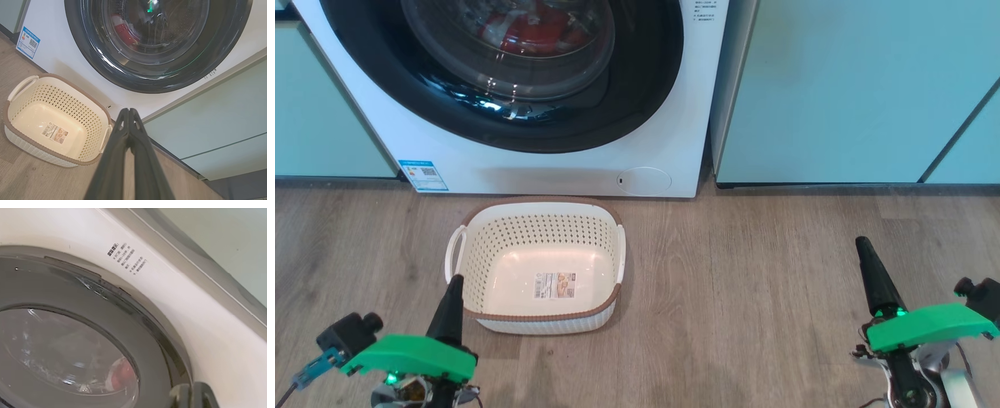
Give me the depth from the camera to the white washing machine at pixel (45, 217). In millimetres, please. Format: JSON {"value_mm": 425}
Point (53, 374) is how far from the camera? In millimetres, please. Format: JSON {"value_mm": 618}
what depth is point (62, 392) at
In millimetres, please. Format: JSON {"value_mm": 647}
